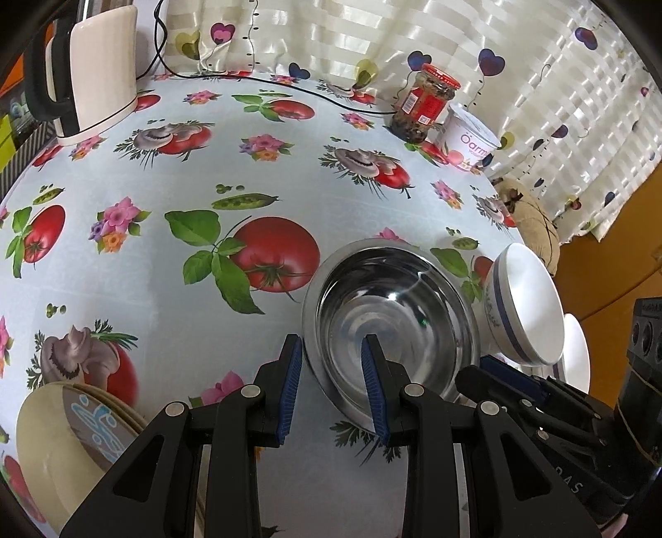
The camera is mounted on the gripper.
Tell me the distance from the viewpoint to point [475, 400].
around 119 millimetres

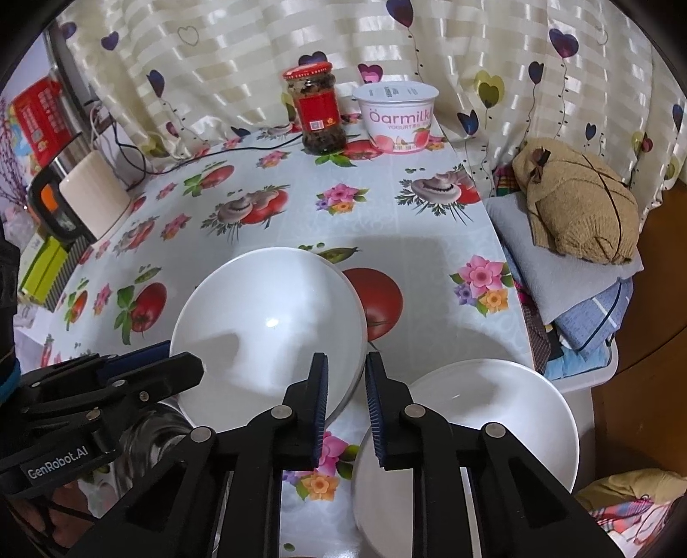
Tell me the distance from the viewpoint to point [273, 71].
around 330 millimetres

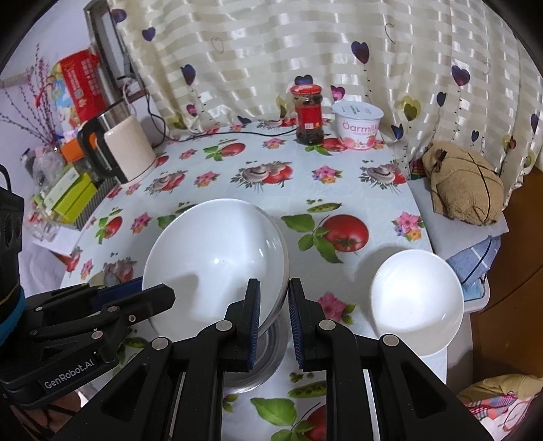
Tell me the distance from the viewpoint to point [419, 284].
around 183 millimetres

